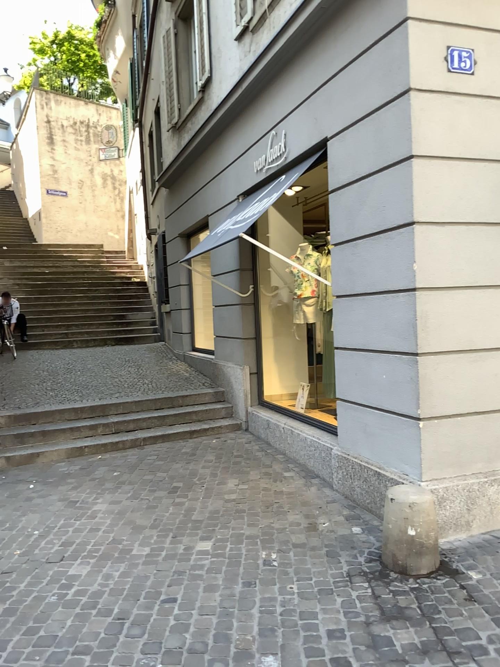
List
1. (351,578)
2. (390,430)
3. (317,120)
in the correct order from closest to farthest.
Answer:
(351,578) < (390,430) < (317,120)

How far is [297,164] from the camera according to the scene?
194 inches

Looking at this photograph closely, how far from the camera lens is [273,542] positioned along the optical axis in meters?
3.55

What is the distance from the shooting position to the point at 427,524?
3.14 metres

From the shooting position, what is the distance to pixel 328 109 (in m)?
4.26

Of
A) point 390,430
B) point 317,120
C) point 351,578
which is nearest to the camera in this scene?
point 351,578

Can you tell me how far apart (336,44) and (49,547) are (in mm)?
4065

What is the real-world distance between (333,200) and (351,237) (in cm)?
38

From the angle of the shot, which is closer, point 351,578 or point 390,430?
point 351,578

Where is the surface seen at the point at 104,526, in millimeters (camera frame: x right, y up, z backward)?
(-1030, -1365, -3893)

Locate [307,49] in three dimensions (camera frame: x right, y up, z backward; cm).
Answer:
(46, 229, -452)

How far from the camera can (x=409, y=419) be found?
3.55m

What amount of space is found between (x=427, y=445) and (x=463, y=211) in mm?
1507

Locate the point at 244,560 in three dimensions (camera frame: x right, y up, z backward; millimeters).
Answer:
(-37, -1367, -3322)

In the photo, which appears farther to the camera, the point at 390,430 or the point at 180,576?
the point at 390,430

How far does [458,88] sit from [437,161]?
1.61 feet

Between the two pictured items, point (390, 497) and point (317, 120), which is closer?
point (390, 497)

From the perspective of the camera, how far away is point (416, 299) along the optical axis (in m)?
3.43

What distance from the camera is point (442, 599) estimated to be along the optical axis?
2.83 m

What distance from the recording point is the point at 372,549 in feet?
11.1

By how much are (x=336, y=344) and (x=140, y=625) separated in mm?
2413

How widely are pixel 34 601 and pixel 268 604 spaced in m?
1.26

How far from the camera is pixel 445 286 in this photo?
3.51 meters
